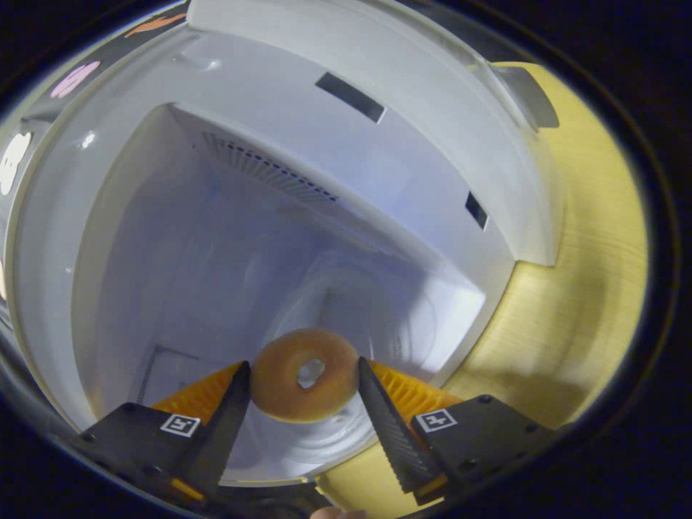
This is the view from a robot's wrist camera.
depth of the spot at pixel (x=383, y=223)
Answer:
It's roughly 8.6 centimeters from the lens.
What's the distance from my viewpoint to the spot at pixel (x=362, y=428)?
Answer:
It's roughly 13.1 centimeters from the lens.
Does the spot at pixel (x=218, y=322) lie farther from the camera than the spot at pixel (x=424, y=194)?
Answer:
Yes.
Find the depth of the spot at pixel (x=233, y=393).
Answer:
It's 8.1 centimeters away.
